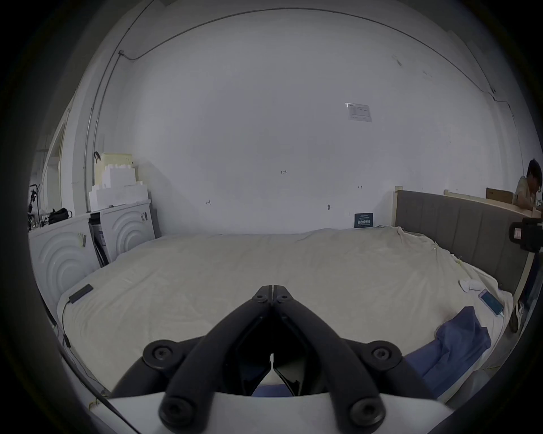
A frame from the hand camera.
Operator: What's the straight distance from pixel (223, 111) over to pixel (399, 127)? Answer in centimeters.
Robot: Approximately 155.8 centimeters.
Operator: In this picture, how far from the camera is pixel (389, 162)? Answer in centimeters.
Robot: The depth is 106.8 centimeters.
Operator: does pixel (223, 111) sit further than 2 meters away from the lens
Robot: No
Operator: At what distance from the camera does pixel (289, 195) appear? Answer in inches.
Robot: Close to 47.6 inches.
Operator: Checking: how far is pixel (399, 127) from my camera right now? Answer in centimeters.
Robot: Depth: 98.2 centimeters.
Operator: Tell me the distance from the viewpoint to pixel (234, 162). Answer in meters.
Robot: 1.194 meters or so.
